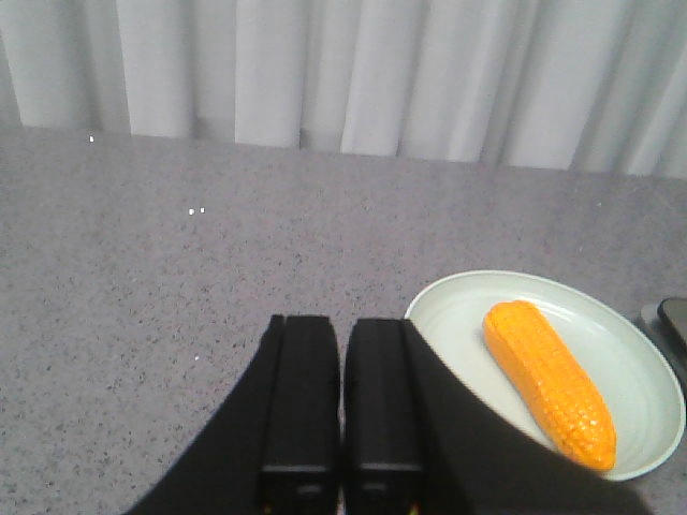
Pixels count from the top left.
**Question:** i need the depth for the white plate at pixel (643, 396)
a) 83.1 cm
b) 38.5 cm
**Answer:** b

